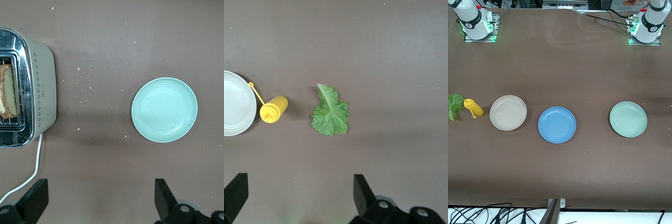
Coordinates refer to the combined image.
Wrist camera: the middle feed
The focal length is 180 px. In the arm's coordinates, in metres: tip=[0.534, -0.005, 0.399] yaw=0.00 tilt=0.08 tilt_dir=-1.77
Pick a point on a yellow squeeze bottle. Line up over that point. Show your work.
Yellow squeeze bottle: pixel (273, 110)
Going straight down, the gripper lands at: (311, 107)
Gap right in the picture ≈ -0.082 m
Gap up in the picture ≈ 0.019 m
Picture right, in the arm's axes = (cos(yaw), sin(yaw)) = (cos(0.00), sin(0.00)) = (1.000, 0.000)
Picture up, in the arm's axes = (-sin(yaw), cos(yaw)) = (0.000, 1.000)
Move = gap right · picture right + gap up · picture up = -0.082 · (1.000, 0.000) + 0.019 · (0.000, 1.000) = (-0.082, 0.019) m
Goal = tip + move = (0.534, -0.005) + (-0.082, 0.019) = (0.452, 0.014) m
Length of the move = √((-0.082)² + 0.019²) = 0.084 m
Lined up already (within 0.02 m)? 0.084 ≥ 0.02, so no
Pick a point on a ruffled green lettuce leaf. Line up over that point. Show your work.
Ruffled green lettuce leaf: pixel (330, 114)
Going straight down, the gripper lands at: (311, 107)
Gap right in the picture ≈ 0.057 m
Gap up in the picture ≈ -0.020 m
Picture right, in the arm's axes = (cos(yaw), sin(yaw)) = (cos(0.00), sin(0.00)) = (1.000, 0.000)
Picture up, in the arm's axes = (-sin(yaw), cos(yaw)) = (0.000, 1.000)
Move = gap right · picture right + gap up · picture up = 0.057 · (1.000, 0.000) + (-0.020) · (0.000, 1.000) = (0.057, -0.020) m
Goal = tip + move = (0.534, -0.005) + (0.057, -0.020) = (0.591, -0.025) m
Length of the move = √(0.057² + (-0.020)²) = 0.060 m
Lined up already (within 0.02 m)? 0.060 ≥ 0.02, so no
